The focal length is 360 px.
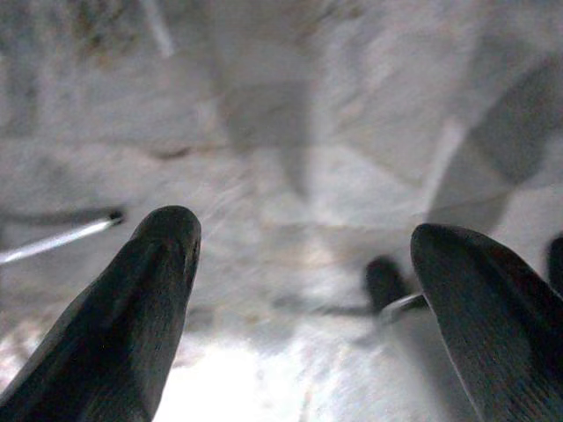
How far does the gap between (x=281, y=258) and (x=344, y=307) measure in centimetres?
13.9

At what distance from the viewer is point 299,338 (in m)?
0.630

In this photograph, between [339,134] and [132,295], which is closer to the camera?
[132,295]

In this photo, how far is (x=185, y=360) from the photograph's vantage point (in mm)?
662

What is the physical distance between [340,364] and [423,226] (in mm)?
585

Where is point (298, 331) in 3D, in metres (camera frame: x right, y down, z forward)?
(0.028, 0.217, 0.630)

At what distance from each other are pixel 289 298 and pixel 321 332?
8.1 cm

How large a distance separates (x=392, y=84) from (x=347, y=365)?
1.626ft

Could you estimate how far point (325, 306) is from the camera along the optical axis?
0.624 meters

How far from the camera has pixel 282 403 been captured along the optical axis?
0.631 m

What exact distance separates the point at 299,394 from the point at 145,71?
71.5 centimetres

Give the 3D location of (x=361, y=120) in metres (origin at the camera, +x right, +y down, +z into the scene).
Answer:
(0.138, -0.159, 0.627)

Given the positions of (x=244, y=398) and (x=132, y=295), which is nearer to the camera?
(x=132, y=295)

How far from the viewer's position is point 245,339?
64.5 centimetres

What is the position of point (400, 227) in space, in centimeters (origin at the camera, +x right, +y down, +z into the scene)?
(20.3, 3.0, 61.1)

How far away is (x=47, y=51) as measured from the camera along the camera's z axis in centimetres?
81.5

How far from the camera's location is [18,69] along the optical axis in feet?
2.710

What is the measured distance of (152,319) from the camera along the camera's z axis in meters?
0.064

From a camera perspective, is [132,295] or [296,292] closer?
[132,295]

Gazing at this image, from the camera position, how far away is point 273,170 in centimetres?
64.9

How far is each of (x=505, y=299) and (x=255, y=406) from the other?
0.676m
